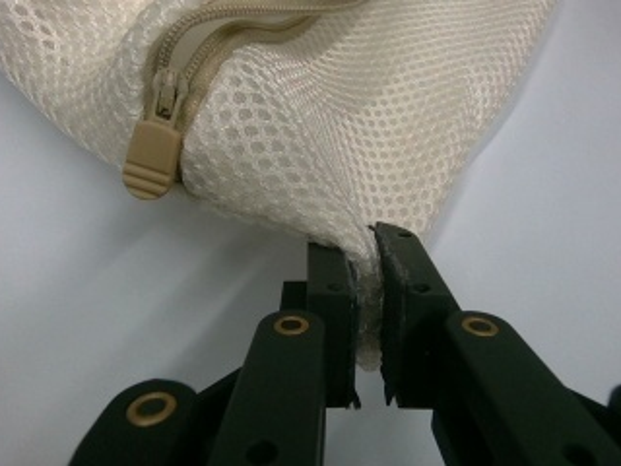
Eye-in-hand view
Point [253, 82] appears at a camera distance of 0.089 metres.
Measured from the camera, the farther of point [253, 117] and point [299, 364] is point [253, 117].
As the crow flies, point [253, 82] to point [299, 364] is 0.059 metres.
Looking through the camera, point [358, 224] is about 0.094 metres away.
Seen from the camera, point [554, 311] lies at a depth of 0.139 metres.
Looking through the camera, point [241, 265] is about 0.130 metres away.
